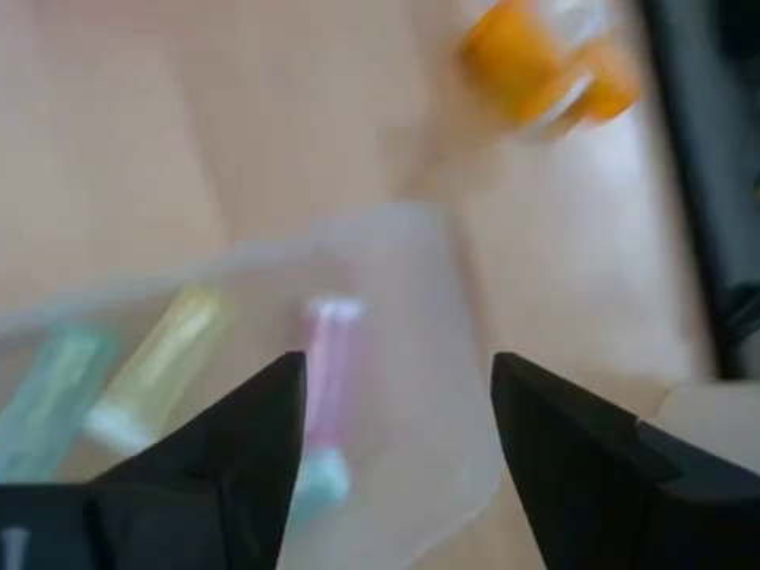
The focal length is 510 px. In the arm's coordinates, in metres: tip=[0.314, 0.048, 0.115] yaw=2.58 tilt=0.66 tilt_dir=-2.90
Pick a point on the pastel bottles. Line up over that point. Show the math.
Pastel bottles: pixel (176, 363)
Where the gripper would land: (246, 353)
Gap right in the picture ≈ -0.028 m
Gap up in the picture ≈ -0.004 m
Picture right, in the arm's axes = (cos(yaw), sin(yaw)) = (cos(2.58), sin(2.58)) = (-0.846, 0.533)
Picture up, in the arm's axes = (-sin(yaw), cos(yaw)) = (-0.533, -0.846)
Move = gap right * picture right + gap up * picture up = -0.028 * (-0.846, 0.533) + (-0.004) * (-0.533, -0.846) = (0.026, -0.012) m
Target = tip + move = (0.314, 0.048) + (0.026, -0.012) = (0.340, 0.036) m
Length of the move = sqrt(0.026^2 + (-0.012)^2) = 0.029 m
Already lined up (within 0.02 m)? 0.029 >= 0.02, so no
